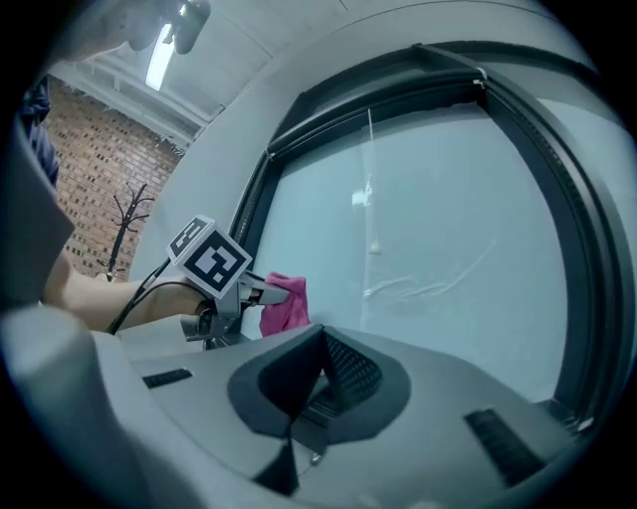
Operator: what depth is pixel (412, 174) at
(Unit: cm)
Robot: It's about 28.4 cm away.
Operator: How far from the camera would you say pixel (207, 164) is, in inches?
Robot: Maybe 17.0 in.
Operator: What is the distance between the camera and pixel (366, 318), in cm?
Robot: Close to 25.4 cm.
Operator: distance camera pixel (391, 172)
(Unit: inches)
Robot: Around 12.4 in.
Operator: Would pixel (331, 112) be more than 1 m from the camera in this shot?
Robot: No
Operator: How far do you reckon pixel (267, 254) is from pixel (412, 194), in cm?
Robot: Roughly 43.3 cm.
